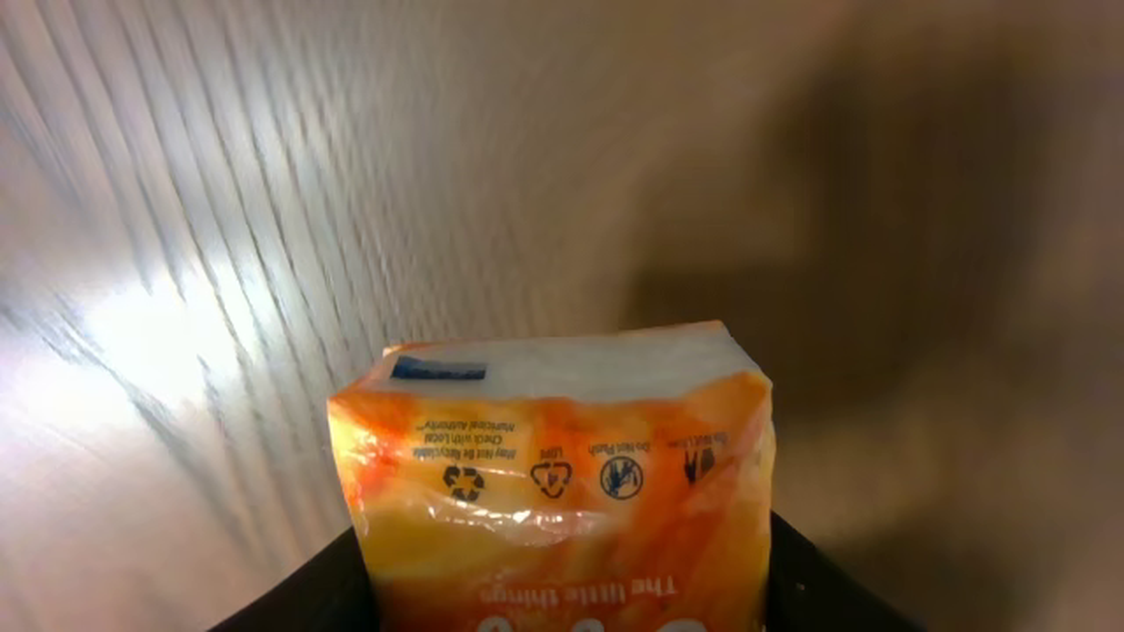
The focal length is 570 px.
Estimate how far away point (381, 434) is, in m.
0.06
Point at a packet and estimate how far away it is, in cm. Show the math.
Location: (555, 459)
Edges: (342, 491), (770, 475)
Size in pixels = sqrt((770 - 342)^2 + (491 - 475)^2) = 428 px
Actual size: about 5.0 cm
Distance from the camera = focal length * actual size / size in pixels = 570 * 5.0 / 428 = 6.7 cm
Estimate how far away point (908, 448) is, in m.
0.16
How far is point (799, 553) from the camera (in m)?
0.07
